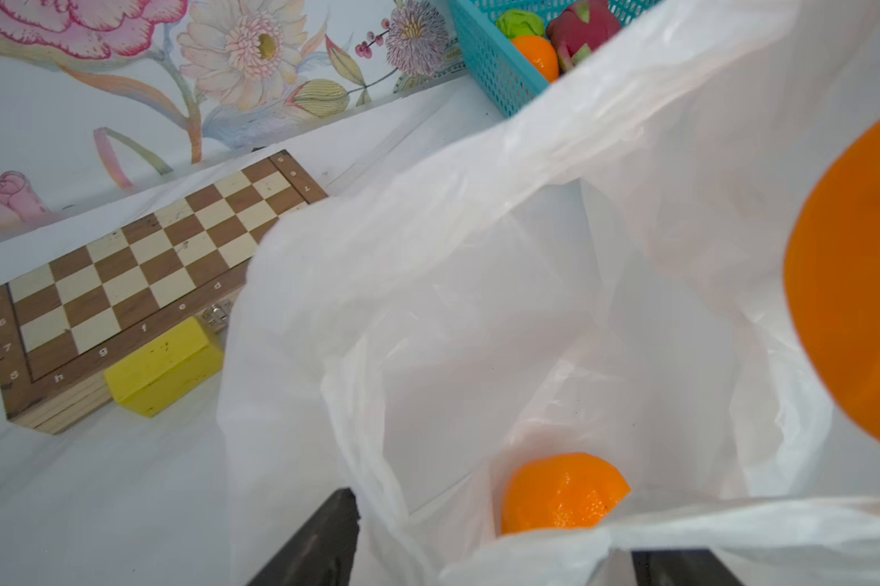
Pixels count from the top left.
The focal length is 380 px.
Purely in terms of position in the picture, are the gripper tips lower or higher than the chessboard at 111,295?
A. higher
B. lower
B. lower
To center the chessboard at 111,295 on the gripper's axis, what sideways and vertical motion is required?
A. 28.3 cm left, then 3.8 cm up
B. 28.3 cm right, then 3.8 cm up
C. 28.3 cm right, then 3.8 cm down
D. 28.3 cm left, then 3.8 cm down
D. 28.3 cm left, then 3.8 cm down
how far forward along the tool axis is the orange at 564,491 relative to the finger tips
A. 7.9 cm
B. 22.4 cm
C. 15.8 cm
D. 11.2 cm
A. 7.9 cm
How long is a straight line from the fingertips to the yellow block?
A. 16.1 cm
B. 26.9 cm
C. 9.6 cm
B. 26.9 cm
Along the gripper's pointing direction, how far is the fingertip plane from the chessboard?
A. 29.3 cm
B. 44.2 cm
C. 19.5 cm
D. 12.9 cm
C. 19.5 cm
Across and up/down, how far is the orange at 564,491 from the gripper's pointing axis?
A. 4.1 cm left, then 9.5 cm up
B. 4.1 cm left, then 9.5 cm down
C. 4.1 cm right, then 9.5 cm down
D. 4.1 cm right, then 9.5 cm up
C. 4.1 cm right, then 9.5 cm down
